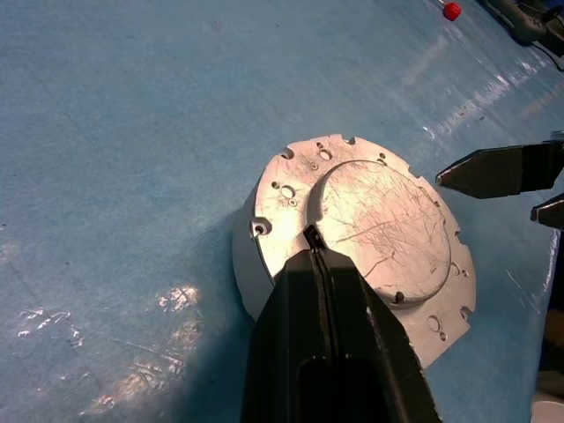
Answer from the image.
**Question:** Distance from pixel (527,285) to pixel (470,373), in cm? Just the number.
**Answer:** 10.9

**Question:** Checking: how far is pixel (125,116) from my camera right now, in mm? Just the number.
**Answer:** 164

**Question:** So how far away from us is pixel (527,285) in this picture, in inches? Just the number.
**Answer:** 9.8

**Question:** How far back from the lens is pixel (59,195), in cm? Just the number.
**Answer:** 13.2

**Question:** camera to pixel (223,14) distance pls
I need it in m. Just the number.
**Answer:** 0.243

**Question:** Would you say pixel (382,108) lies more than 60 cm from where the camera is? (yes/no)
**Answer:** No.

